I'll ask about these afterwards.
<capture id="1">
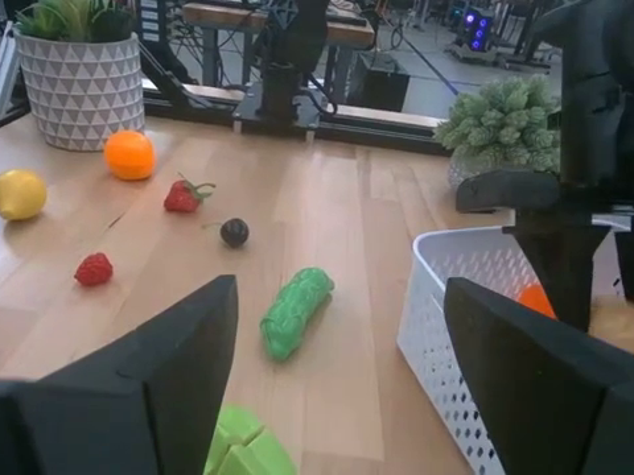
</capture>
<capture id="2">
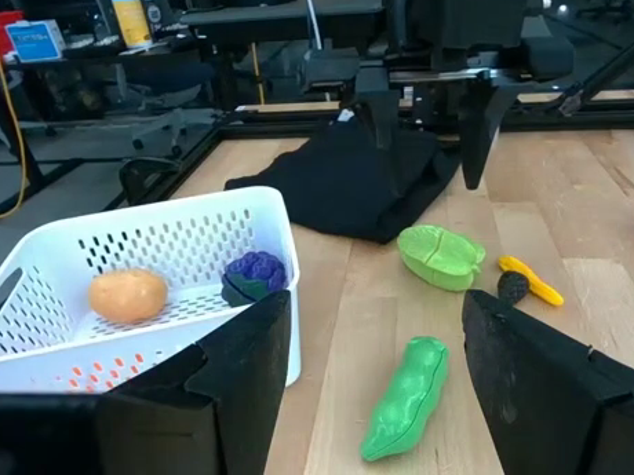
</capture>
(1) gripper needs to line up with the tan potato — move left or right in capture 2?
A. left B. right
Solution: A
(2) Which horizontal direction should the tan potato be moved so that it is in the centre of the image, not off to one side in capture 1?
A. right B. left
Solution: B
